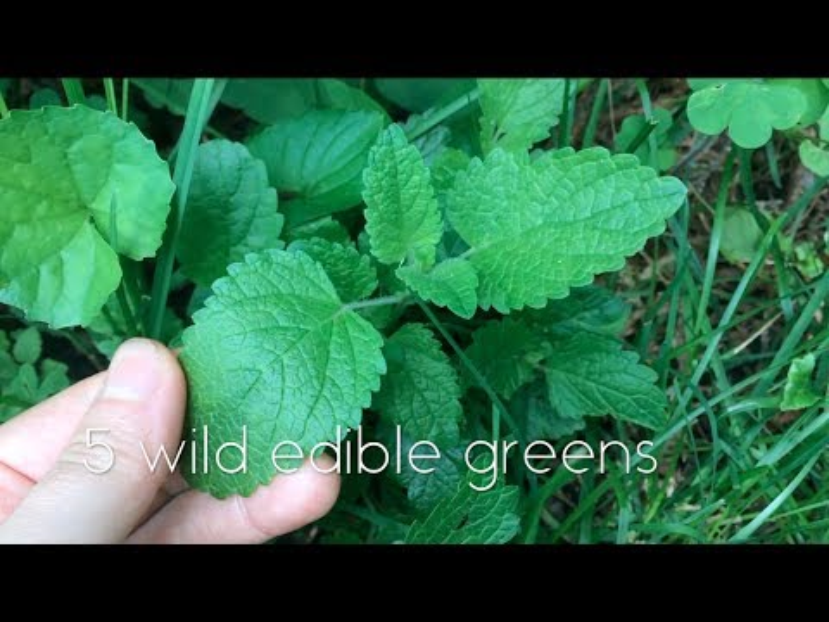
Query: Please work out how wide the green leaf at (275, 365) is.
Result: It measures about 4.6 cm.
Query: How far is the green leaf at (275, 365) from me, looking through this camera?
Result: 35.8 cm, roughly.
